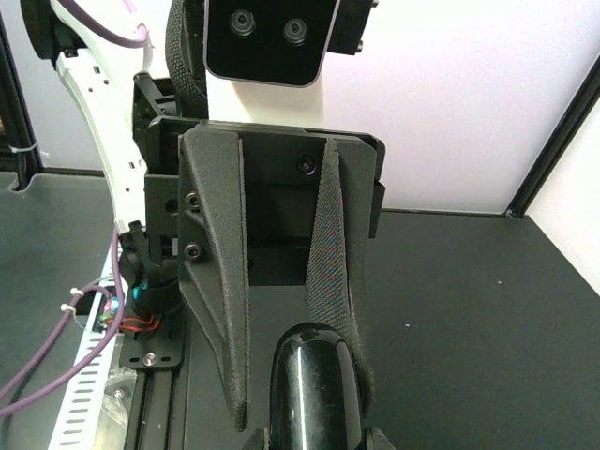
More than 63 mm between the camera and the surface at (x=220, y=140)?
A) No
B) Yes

B

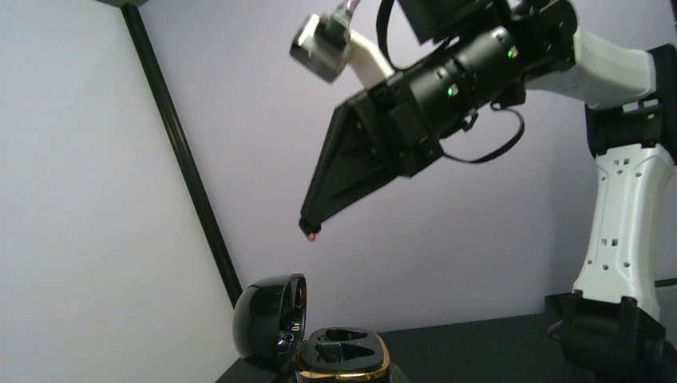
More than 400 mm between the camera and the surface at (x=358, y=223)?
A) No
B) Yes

B

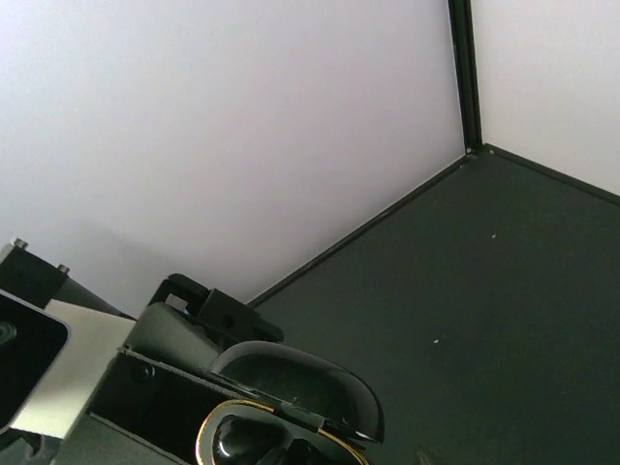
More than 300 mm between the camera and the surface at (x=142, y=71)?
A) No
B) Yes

B

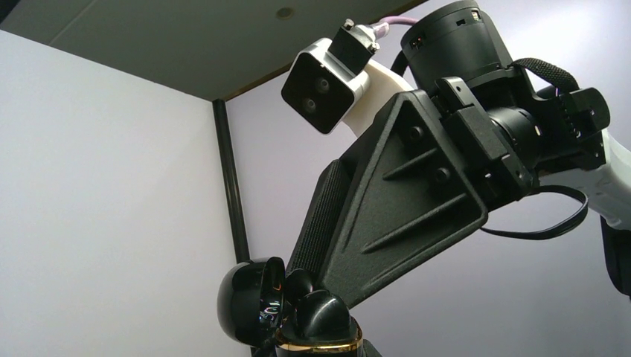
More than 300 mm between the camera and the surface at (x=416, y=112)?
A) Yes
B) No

B

